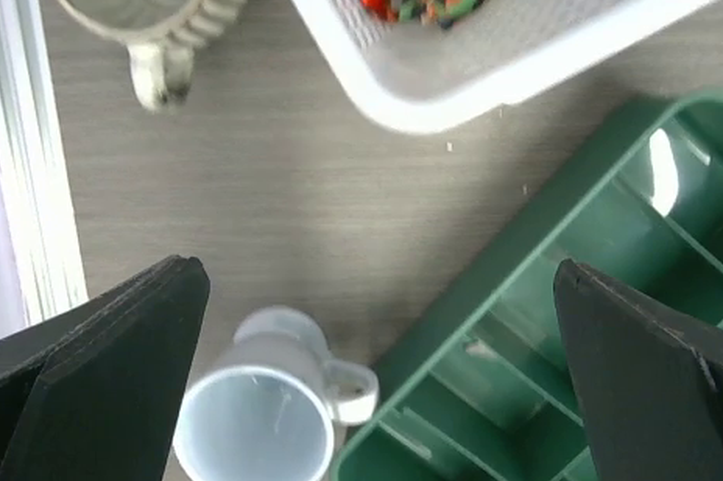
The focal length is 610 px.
Input: Cropping away the half of the image without the part of the white basket seen at (558, 17), which half would be kept, left or right?
Output: Right
Input: Turning the photo upside down by spinning it 180 degrees, on which side would the white basket seen at (558, 17) appear, right or left?
Output: Left
